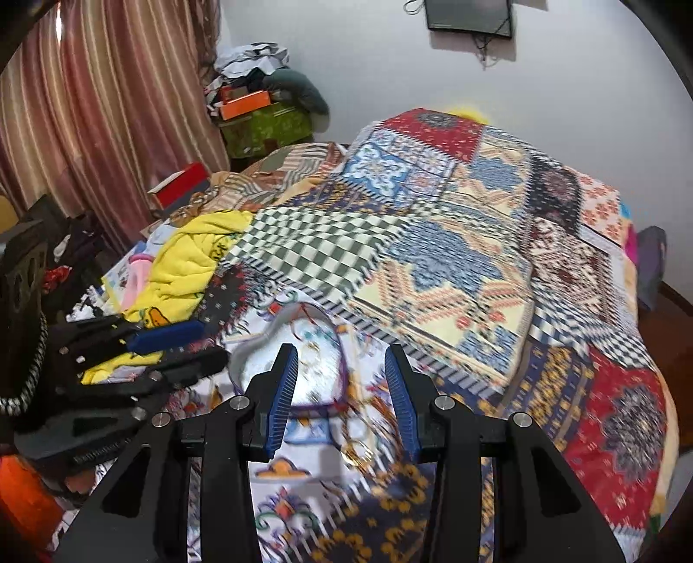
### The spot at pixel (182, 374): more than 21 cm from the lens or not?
no

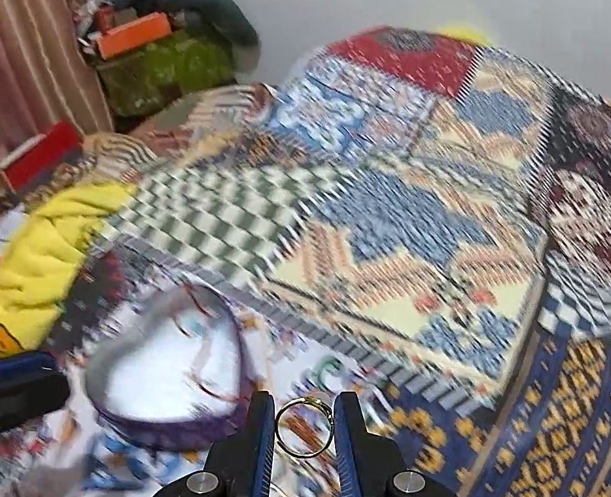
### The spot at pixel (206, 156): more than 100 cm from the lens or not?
no

